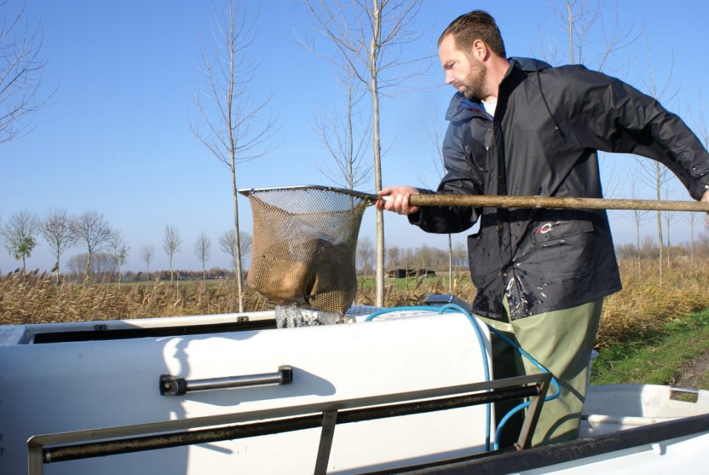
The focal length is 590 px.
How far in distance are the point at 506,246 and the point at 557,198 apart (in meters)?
0.34

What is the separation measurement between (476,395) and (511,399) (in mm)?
153

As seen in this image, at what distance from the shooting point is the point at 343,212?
2533 millimetres

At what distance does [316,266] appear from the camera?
2.51 metres

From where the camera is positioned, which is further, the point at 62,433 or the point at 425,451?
the point at 425,451

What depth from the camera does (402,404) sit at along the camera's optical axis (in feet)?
6.33

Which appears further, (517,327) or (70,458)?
(517,327)

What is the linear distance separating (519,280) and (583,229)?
0.33 metres

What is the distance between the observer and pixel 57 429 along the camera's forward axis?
1.72 meters

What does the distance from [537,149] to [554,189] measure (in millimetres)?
184

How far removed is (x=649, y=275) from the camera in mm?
15391

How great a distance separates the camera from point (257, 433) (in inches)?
65.7

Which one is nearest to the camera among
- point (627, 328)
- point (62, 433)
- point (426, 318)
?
point (62, 433)

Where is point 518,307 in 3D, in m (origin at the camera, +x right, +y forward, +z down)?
(0.69, 2.46, 0.29)

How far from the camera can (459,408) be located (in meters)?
2.18

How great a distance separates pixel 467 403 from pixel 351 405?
1.56 feet

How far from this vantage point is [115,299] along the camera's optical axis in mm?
8594

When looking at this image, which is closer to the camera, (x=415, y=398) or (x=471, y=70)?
(x=415, y=398)

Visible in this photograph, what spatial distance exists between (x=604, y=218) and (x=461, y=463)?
4.48ft

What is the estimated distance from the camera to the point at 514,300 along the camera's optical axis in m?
2.49

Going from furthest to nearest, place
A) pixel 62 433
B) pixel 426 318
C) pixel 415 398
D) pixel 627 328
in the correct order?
pixel 627 328, pixel 426 318, pixel 415 398, pixel 62 433

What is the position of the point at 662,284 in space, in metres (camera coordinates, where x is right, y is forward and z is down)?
(6.92, 13.14, 1.05)

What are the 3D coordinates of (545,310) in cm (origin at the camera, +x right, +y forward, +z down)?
(78, 238, 30)
